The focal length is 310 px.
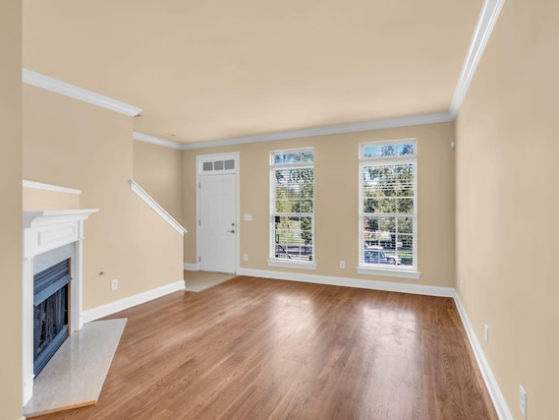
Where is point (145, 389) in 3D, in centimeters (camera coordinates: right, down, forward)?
(-97, 129, 224)

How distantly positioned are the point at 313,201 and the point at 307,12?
3521 millimetres

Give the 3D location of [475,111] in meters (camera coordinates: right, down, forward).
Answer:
(1.77, -0.89, 2.78)

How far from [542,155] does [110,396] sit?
2885 mm

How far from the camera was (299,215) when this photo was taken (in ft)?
18.4

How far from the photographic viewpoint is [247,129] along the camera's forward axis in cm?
536

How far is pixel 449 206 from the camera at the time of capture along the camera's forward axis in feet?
14.7

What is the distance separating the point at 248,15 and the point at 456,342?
3351mm

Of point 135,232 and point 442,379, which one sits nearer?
point 442,379

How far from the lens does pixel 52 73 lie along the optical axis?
305 centimetres

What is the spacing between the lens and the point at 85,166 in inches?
142

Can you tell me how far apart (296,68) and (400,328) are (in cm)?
291

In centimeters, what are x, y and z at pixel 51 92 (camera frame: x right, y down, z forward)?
(-242, -124, 328)

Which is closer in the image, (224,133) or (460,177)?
(460,177)

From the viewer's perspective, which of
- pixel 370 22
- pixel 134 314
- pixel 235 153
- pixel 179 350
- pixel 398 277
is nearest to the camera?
pixel 370 22

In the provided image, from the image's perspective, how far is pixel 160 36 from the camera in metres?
2.41

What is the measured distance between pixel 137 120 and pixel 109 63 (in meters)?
2.01

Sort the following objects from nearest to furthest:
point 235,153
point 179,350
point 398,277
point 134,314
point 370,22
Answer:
point 370,22 < point 179,350 < point 134,314 < point 398,277 < point 235,153

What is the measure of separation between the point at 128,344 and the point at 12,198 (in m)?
1.82

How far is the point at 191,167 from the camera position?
6554mm

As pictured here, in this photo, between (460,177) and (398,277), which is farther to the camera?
(398,277)

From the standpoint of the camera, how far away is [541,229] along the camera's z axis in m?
1.34

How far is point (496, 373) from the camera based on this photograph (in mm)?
2036
